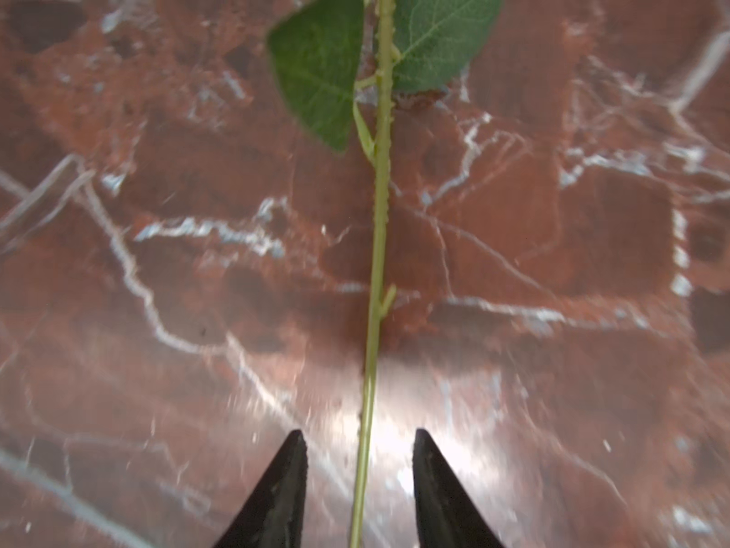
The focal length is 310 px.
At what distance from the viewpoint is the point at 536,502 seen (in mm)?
127

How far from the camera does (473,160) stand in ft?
0.343

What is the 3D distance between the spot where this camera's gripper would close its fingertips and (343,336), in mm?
36

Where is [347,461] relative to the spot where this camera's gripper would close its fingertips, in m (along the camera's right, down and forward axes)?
(-0.004, 0.021, 0.031)

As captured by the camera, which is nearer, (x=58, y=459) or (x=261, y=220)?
(x=261, y=220)

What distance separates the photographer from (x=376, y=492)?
128 millimetres

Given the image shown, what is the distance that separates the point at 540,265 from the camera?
0.361 ft

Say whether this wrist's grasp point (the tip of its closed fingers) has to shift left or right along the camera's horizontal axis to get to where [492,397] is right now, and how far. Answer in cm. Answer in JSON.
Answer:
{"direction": "right", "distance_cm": 5.2}

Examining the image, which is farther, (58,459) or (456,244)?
(58,459)

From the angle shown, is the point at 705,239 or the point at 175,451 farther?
the point at 175,451

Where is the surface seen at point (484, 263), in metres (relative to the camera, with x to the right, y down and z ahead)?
(0.042, -0.004, 0.110)

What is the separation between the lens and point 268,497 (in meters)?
0.067

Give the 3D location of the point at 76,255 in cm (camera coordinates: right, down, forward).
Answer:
(-11.0, -0.7, 11.4)

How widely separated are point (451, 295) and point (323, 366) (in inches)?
2.16

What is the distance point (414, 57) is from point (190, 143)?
0.080m

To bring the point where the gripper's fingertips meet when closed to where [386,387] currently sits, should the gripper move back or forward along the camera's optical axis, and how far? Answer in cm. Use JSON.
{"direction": "forward", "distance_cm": 2.5}

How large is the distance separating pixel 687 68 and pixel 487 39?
63 mm

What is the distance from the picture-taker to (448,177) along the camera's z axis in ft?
0.347

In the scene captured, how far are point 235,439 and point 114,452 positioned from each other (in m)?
0.054

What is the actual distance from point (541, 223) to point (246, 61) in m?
0.112

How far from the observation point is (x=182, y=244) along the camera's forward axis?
112 mm

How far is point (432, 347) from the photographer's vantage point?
116mm

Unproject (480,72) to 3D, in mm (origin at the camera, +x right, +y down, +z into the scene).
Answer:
(37, -61, 100)

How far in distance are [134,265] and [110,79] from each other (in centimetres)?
6.0

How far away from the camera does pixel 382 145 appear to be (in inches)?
4.11
